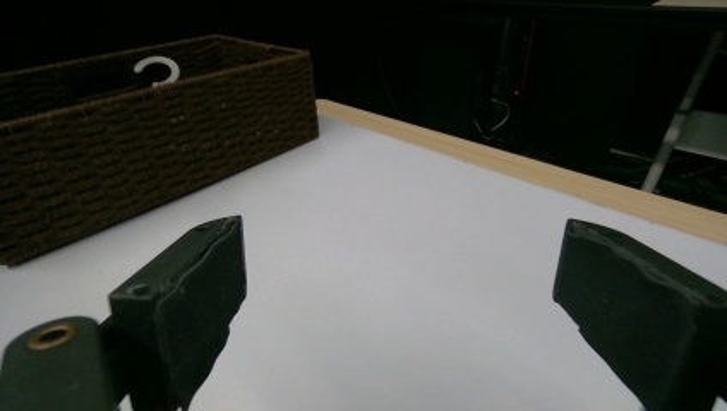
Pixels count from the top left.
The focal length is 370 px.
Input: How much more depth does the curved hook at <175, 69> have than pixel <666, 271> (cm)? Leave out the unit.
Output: 50.0
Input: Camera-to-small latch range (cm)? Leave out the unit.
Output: Not visible.
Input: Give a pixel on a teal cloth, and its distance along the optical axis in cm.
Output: No teal cloth in this image.
